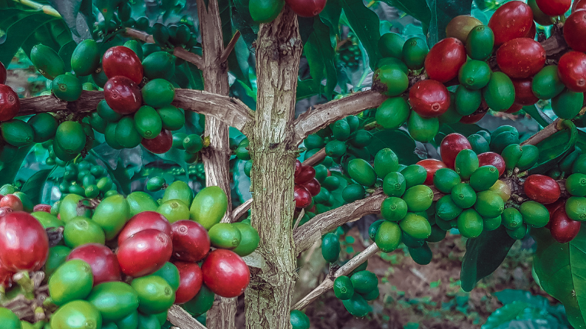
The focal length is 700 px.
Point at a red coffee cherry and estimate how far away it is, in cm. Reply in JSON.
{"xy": [521, 57], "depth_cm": 21.8}
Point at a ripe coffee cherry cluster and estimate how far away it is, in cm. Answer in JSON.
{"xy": [505, 63], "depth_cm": 22.1}
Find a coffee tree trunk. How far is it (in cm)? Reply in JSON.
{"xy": [274, 256], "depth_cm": 23.9}
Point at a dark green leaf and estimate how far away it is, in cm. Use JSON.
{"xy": [584, 274], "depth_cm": 27.4}
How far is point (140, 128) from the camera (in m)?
0.24
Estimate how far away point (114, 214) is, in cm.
18.0
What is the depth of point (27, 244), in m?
0.16
